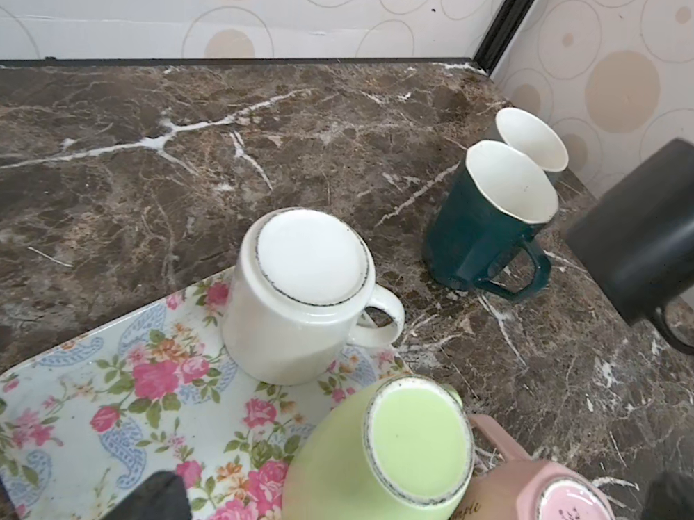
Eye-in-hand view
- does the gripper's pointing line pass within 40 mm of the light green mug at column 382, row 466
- No
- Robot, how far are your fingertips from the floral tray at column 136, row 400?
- 242 mm
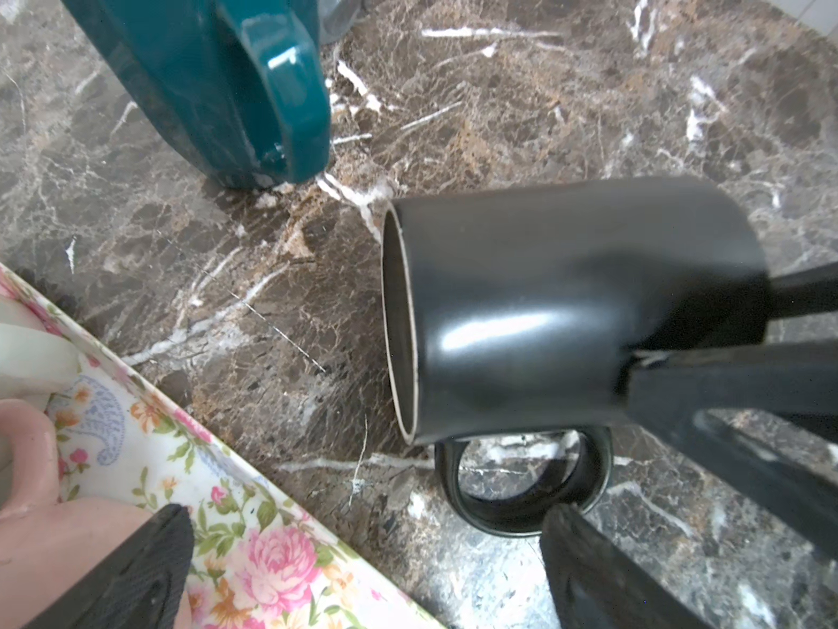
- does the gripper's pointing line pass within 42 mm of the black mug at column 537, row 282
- No
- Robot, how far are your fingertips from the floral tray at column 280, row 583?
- 73 mm
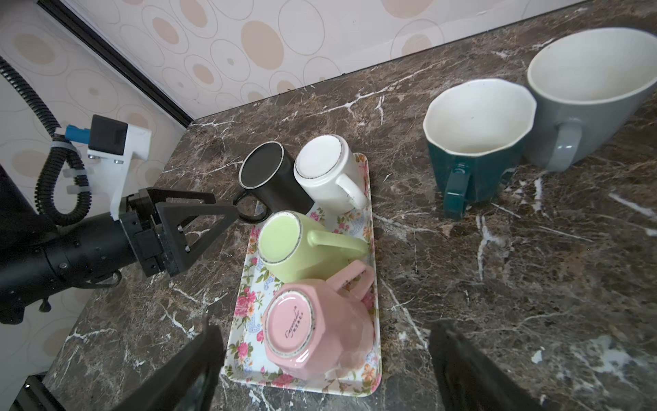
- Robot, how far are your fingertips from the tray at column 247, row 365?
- 279 mm
